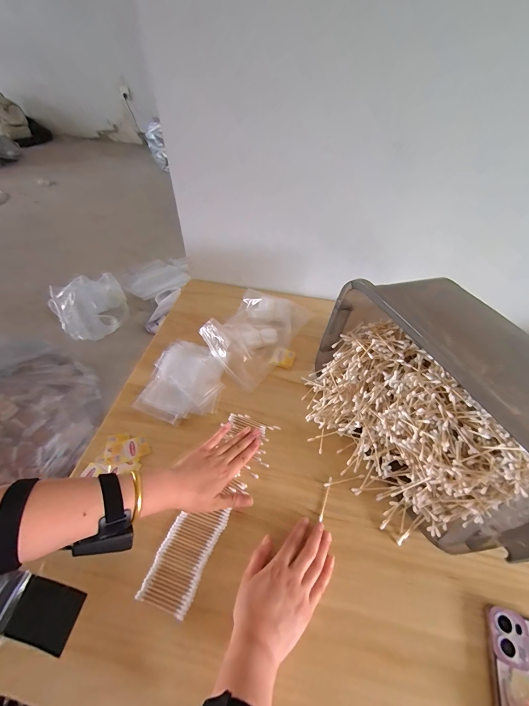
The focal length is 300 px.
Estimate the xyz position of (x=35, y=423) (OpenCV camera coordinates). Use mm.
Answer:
(-720, 221, 945)

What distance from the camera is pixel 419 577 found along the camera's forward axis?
16.60 inches

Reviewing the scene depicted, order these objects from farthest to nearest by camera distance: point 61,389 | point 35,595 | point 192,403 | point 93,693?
1. point 61,389
2. point 192,403
3. point 35,595
4. point 93,693

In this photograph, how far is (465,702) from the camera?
0.348 m

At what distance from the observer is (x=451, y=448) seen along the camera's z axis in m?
0.434

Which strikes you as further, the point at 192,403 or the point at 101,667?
the point at 192,403

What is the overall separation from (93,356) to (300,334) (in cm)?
108.8

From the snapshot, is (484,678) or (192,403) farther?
(192,403)

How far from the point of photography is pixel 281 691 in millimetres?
347

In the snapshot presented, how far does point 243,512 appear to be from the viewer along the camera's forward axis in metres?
0.470

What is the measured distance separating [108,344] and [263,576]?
1262 millimetres

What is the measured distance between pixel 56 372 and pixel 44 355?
0.272ft

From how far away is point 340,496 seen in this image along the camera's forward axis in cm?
48.6

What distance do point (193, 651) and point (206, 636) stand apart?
0.020 metres

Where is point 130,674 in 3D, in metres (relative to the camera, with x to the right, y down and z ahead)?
(-0.161, 0.385, 0.360)

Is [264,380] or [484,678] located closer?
[484,678]

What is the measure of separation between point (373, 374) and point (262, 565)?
33.9 centimetres

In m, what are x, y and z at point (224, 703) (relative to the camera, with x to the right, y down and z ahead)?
(-0.036, 0.315, 0.270)

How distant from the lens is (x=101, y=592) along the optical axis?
409 millimetres

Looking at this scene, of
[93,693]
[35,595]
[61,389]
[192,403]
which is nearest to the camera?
[93,693]

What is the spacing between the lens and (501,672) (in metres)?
0.360

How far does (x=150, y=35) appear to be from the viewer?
487 millimetres

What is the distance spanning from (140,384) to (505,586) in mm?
670
